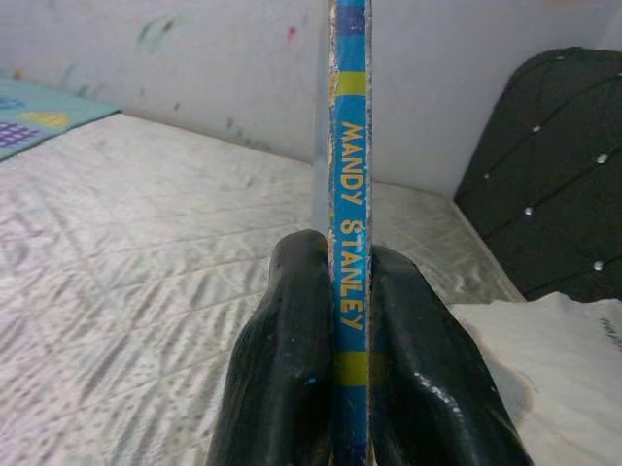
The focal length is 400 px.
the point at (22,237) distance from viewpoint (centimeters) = 67.4
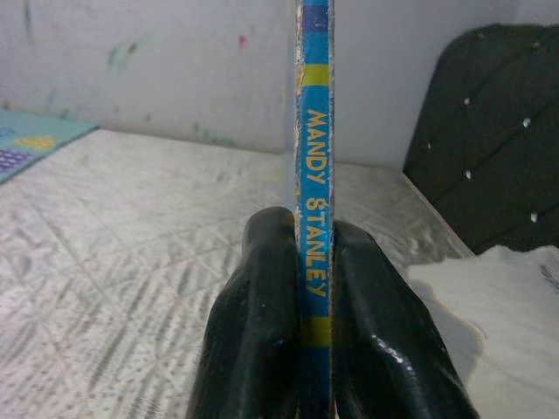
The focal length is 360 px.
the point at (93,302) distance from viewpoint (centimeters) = 60.2
